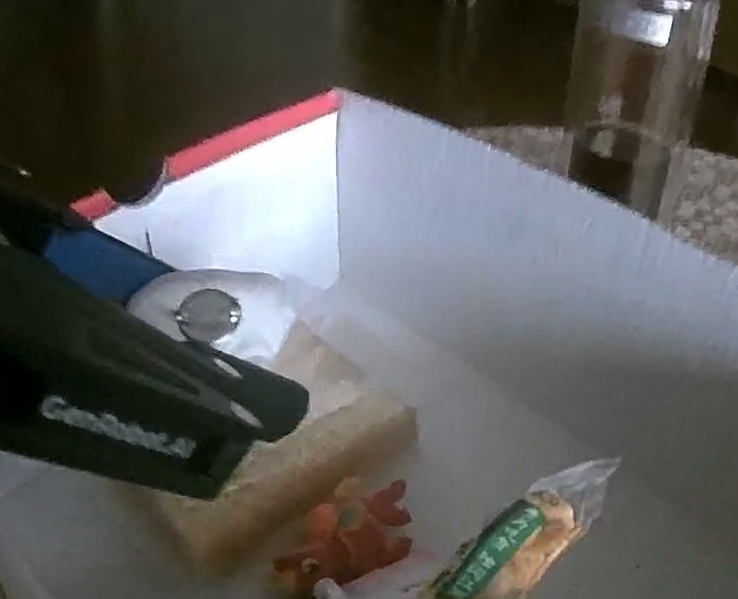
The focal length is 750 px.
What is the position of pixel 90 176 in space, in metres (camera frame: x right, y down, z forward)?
(-0.641, -0.302, 1.654)

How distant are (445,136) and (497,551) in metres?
0.189

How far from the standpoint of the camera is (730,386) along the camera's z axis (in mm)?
232

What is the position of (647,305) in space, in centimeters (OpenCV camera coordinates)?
(9.5, 0.0, 24.9)

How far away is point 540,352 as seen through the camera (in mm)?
299

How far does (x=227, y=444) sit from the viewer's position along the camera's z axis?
138 mm

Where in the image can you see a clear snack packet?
[505, 555]

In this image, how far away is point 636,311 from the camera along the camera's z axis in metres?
0.254

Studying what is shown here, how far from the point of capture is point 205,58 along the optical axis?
7.133 ft

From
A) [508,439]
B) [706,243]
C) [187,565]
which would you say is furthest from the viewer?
[706,243]

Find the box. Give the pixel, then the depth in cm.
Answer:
(627, 322), 25.9 cm

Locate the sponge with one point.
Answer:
(312, 475)

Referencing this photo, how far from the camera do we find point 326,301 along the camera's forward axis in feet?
1.233

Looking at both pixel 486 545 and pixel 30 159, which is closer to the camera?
pixel 486 545

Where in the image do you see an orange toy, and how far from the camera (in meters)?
[352, 539], 0.248 meters

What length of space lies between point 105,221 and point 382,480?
0.146m

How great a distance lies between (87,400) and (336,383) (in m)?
0.187

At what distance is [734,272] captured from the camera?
0.715ft

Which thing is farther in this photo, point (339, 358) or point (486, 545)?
point (339, 358)

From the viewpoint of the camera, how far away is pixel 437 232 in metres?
0.317

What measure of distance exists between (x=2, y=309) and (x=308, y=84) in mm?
1929
